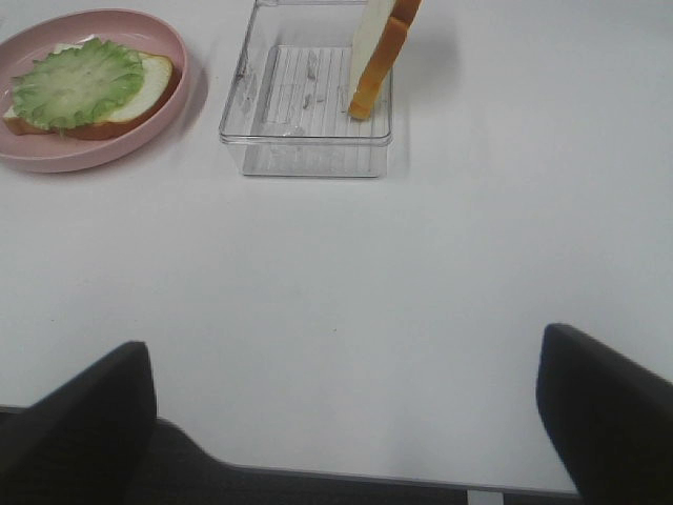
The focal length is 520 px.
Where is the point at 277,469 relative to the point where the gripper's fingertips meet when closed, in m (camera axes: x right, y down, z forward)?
(-0.034, 0.102, 0.179)

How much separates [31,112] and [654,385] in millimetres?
487

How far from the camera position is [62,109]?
0.44m

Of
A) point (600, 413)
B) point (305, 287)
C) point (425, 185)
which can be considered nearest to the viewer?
point (600, 413)

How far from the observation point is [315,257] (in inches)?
14.90

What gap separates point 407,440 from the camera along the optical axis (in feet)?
0.99

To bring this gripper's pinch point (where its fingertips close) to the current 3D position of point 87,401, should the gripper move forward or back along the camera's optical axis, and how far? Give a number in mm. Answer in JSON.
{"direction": "back", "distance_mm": 29}

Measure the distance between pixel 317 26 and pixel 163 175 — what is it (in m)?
0.21

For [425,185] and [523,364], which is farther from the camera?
[425,185]

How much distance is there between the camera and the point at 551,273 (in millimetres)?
358

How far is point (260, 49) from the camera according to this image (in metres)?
0.50

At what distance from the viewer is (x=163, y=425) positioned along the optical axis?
1.038 feet

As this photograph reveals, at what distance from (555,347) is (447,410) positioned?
216 mm

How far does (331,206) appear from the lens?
40.4 cm

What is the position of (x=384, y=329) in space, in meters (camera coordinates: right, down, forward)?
(0.031, 0.062, 0.342)

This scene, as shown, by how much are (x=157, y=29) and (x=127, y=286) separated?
0.894 ft

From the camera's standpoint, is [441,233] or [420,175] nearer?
[441,233]

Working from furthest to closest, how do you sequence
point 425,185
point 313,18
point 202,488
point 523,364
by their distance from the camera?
point 313,18, point 425,185, point 523,364, point 202,488

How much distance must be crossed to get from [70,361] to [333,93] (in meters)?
0.30

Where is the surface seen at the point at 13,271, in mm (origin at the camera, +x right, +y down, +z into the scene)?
(-237, 28, 390)

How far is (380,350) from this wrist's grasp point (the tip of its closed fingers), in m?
0.22

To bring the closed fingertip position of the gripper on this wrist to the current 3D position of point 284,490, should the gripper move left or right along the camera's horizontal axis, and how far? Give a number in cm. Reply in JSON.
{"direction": "left", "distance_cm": 2.9}

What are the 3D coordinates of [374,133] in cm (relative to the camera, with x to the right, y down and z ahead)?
(3.3, -8.6, 44.6)

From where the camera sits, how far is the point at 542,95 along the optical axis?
45.7 centimetres

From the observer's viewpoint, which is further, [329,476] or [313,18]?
[313,18]

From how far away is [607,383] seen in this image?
9.3 centimetres

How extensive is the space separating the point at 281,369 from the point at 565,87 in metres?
0.34
